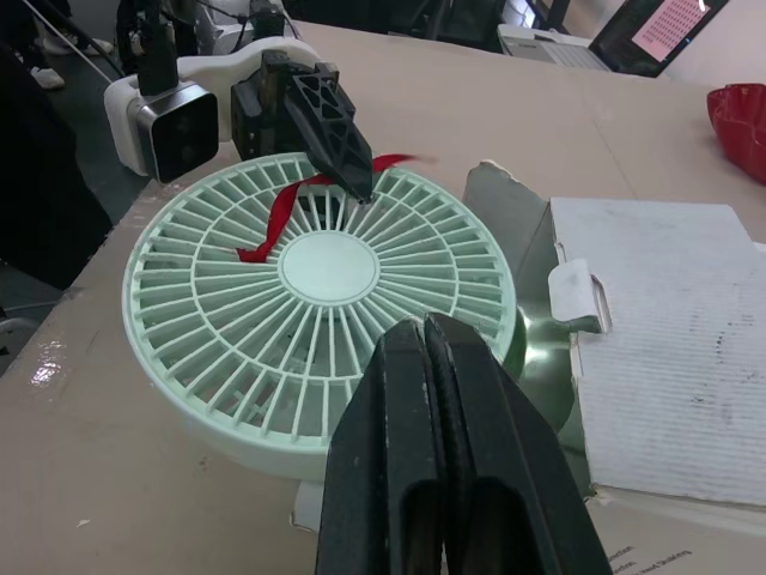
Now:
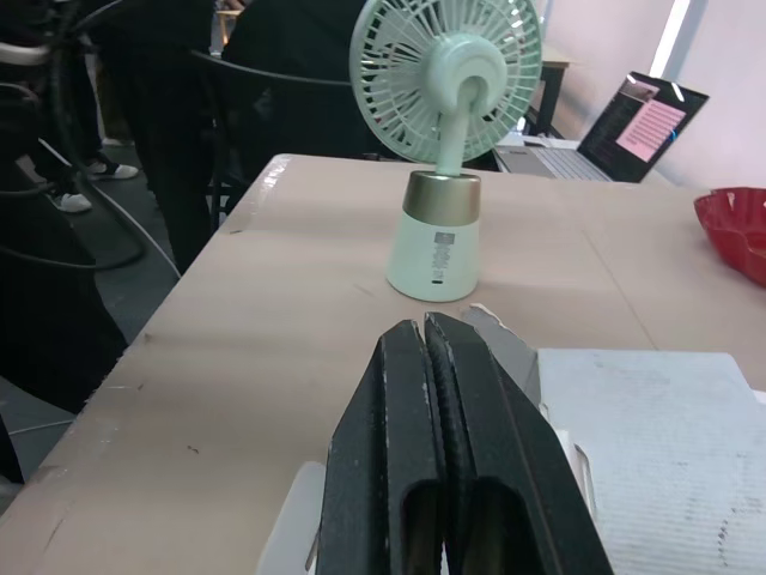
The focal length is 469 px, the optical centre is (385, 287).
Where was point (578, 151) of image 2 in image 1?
[590, 49]
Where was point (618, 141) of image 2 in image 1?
[633, 39]
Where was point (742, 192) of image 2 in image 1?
[756, 89]
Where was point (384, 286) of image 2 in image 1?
hidden
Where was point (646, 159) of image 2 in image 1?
[661, 59]
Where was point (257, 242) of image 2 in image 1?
hidden
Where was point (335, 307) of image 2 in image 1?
hidden
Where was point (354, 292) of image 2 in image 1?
hidden
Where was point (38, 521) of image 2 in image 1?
[55, 339]
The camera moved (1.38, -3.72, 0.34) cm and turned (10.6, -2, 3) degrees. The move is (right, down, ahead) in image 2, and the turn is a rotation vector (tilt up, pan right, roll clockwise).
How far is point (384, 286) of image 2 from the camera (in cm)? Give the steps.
Same point in image 1: hidden, so can't triangulate
Estimated depth ≈ 42.4 cm
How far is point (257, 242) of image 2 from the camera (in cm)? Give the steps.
Same point in image 1: hidden, so can't triangulate
Estimated depth ≈ 46.7 cm
